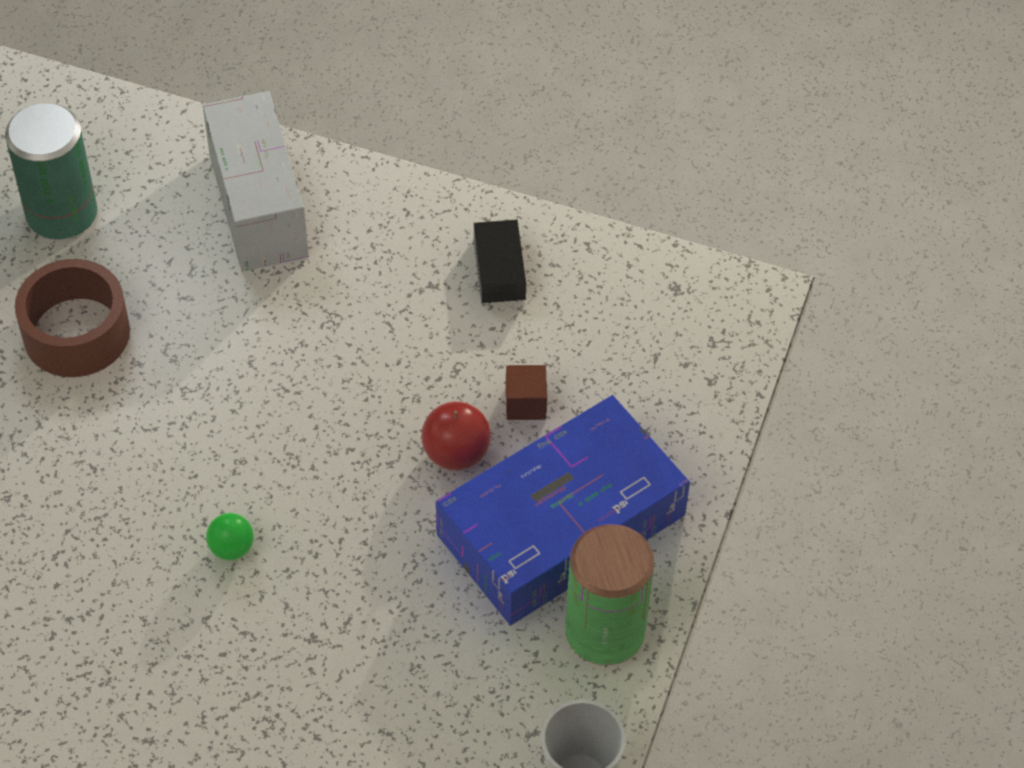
the ball near 229,536 distance from the can near 608,594: 0.33 m
the box near 256,181 to point 566,189 dist: 1.10 m
depth of the box near 256,181: 2.11 m
lens-to-can near 608,594 distance: 1.83 m
depth of the ball near 229,536: 1.95 m
viewer distance to point 443,510: 1.94 m
